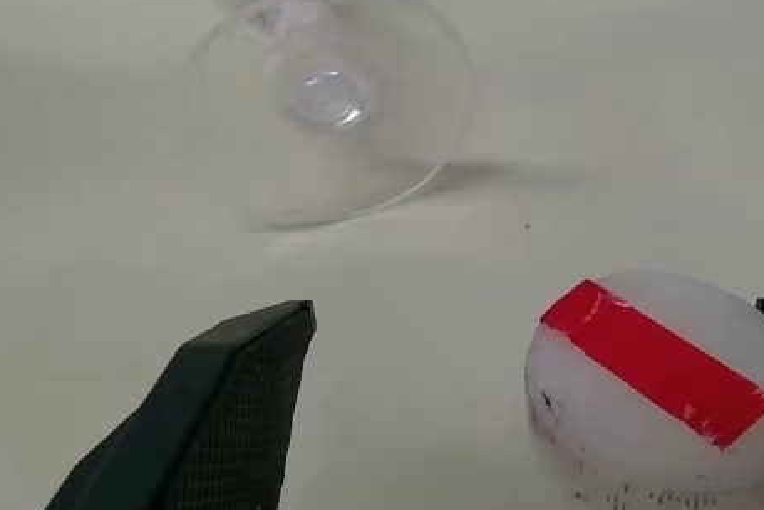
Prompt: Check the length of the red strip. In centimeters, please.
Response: 2.7 centimeters end to end.

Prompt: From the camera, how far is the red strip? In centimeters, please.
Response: Approximately 7.7 centimeters.

